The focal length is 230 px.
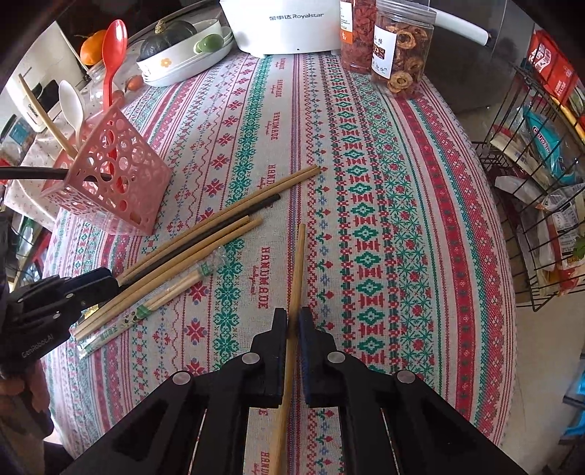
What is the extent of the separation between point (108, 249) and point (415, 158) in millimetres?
298

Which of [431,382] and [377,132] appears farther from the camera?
[377,132]

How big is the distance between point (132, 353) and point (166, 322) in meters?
0.05

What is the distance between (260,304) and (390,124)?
19.0cm

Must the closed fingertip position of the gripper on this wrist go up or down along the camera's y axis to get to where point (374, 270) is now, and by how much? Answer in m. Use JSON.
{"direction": "up", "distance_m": 0.028}

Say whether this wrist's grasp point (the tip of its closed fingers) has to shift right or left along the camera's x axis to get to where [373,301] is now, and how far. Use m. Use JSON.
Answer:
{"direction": "right", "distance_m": 0.047}

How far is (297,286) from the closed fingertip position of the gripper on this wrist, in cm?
2.0

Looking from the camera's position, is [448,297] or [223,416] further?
[448,297]

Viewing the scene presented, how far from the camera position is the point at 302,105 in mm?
186

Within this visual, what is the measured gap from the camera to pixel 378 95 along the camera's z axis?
18.4cm

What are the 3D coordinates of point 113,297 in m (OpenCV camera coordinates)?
(-0.158, 0.036, 0.149)

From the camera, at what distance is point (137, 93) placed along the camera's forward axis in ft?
0.87

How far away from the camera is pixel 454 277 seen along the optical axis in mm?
123

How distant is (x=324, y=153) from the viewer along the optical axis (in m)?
0.17

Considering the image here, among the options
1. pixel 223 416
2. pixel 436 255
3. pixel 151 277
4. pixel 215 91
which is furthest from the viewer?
pixel 215 91

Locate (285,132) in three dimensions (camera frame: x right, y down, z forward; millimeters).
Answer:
(-8, -111, 178)

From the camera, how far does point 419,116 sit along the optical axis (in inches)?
6.69

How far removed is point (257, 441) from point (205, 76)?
42.6 cm

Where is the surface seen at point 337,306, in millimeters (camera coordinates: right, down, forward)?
(26, 30, 131)

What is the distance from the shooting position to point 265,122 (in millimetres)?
186

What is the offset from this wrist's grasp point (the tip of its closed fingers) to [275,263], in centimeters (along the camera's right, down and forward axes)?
(-1.3, -3.2, 1.5)

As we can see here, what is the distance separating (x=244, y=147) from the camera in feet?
0.59

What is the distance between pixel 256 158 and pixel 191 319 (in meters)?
0.14

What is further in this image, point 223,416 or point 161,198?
point 161,198

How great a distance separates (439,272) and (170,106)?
359 millimetres

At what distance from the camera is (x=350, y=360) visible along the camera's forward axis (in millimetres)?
75

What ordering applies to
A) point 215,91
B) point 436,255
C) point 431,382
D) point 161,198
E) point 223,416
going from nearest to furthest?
point 223,416
point 431,382
point 436,255
point 161,198
point 215,91
